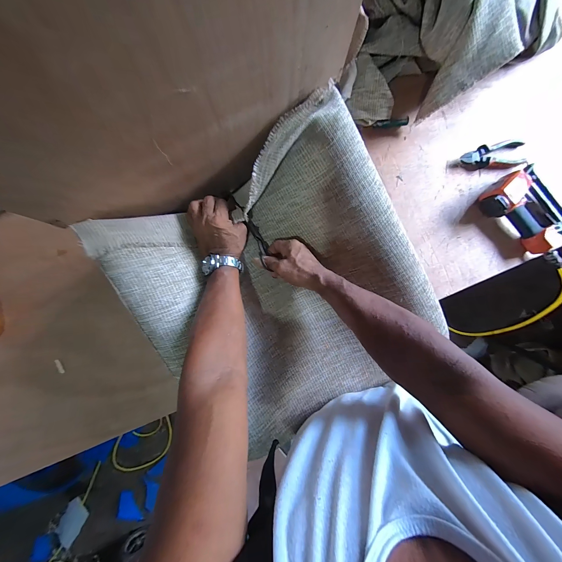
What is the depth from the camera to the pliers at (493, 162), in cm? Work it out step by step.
Edge pixels: (460, 157), (523, 145)
True size parallel to the image plane: about 16.0 cm
Size in pixels = sqrt((523 - 460)^2 + (157 - 145)^2) = 64 px
Focal length: about 240 px
Distance from the camera = focal length * true size / size in pixels = 240 * 16.0 / 64 = 60.0 cm
